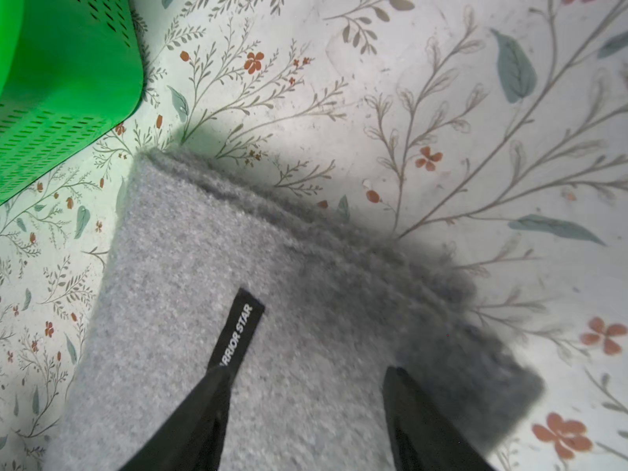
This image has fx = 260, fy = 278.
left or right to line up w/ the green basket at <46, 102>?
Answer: Left.
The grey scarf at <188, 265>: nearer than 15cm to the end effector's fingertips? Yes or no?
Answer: Yes.
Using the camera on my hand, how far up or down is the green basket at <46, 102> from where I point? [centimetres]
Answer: 8.2cm up.
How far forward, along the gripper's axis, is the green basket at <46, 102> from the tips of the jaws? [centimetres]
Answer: Approximately 11.8cm.
